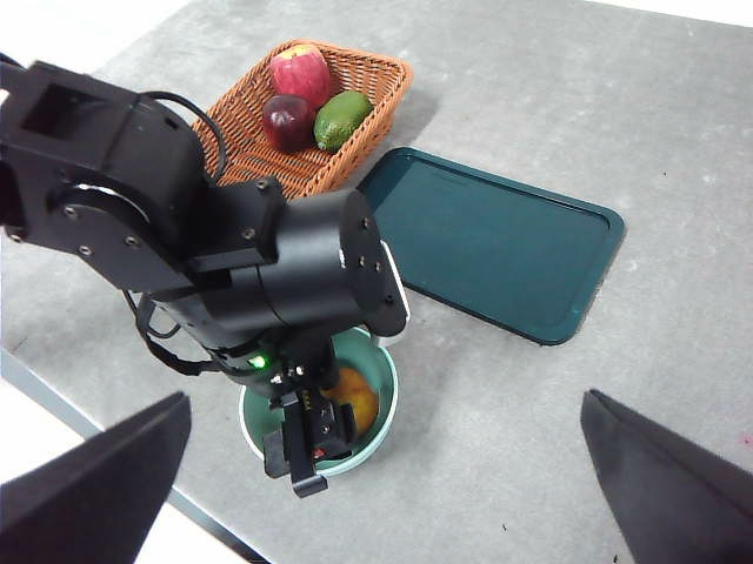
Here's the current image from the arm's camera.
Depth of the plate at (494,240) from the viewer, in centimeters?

About 52 cm.

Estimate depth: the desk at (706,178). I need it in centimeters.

About 53 cm from the camera.

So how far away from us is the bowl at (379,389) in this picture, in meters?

I'd say 0.41 m.

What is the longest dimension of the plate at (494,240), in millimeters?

Around 270 mm, longest side.

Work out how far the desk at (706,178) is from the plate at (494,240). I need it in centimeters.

Approximately 22 cm.

